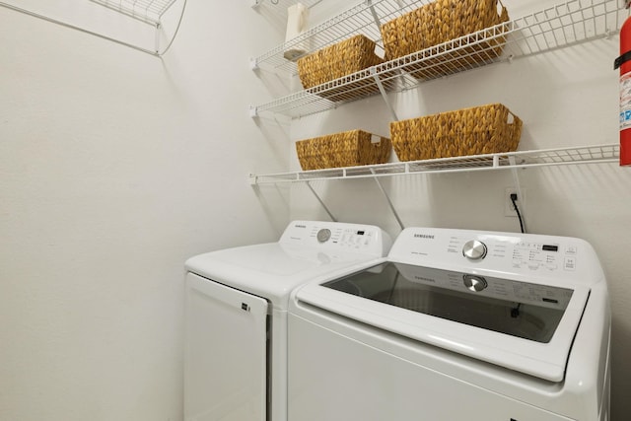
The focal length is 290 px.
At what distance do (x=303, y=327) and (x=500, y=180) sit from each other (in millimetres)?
1010

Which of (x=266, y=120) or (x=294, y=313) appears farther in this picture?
(x=266, y=120)

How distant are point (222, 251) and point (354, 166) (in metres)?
0.75

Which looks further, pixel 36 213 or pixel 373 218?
pixel 373 218

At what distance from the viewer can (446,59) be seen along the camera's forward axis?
119 cm

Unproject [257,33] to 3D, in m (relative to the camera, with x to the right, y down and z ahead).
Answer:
(-0.37, -1.13, 1.86)

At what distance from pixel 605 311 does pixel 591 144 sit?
0.63m

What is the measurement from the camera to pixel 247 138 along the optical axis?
181 cm

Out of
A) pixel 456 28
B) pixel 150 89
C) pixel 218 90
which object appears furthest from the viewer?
pixel 218 90

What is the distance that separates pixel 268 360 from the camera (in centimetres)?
92

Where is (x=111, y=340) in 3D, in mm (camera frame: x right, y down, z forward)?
(-903, 577, 1295)

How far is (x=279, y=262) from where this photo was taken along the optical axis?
1.20 m

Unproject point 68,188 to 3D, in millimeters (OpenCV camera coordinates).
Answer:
(-995, -87, 1176)

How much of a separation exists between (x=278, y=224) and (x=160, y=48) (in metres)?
1.17

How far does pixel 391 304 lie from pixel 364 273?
300 millimetres

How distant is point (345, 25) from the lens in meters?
1.66

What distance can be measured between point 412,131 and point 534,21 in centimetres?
64

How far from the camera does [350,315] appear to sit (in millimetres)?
715

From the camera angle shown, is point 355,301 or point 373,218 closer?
point 355,301

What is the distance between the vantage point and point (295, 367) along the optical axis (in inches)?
33.4

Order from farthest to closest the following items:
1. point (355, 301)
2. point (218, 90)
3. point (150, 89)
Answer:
1. point (218, 90)
2. point (150, 89)
3. point (355, 301)

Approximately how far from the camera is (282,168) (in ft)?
6.61

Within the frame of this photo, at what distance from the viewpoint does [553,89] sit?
111 cm
